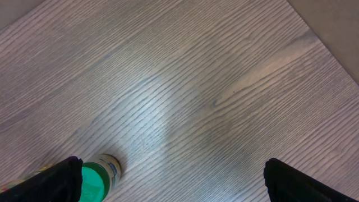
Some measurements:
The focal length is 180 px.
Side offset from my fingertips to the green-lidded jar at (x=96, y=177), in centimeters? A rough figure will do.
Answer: Approximately 12 centimeters left.
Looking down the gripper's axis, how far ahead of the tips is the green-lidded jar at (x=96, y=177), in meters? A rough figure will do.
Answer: Around 0.12 meters forward.
